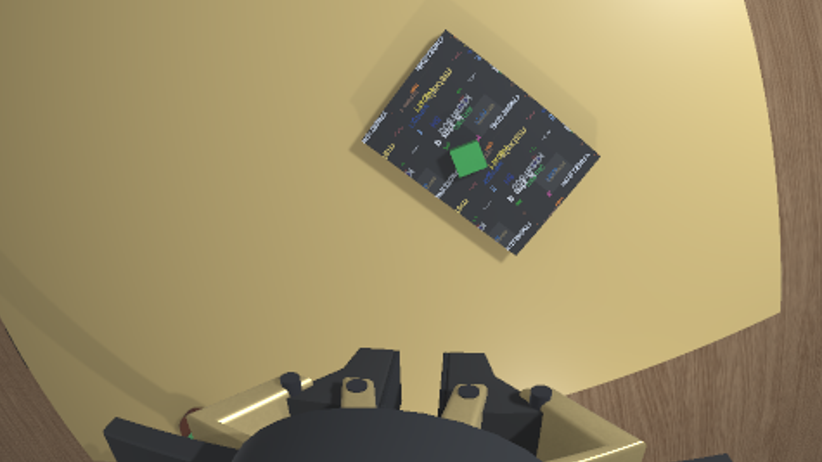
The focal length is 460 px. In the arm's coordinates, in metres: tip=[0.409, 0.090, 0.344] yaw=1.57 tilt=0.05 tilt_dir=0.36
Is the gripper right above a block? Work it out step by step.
Block: at (468, 158)
Going straight down, the gripper lands at: (449, 161)
Gap right in the image ~ 0.015 m
Gap up in the image ~ 0.006 m
Image right, in the arm's axes = (cos(yaw), sin(yaw)) = (cos(1.57), sin(1.57)) = (0.001, 1.000)
Image up, in the arm's axes = (-sin(yaw), cos(yaw)) = (-1.000, 0.001)
Move = gap right * image right + gap up * image up = 0.015 * (0.001, 1.000) + 0.006 * (-1.000, 0.001) = (-0.006, 0.015) m
New position = tip + move = (0.409, 0.090) + (-0.006, 0.015) = (0.403, 0.105) m
Distance to move = sqrt((-0.006)**2 + 0.015**2) = 0.016 m
Lined up (within 0.02 m)? 0.016 < 0.02, so yes
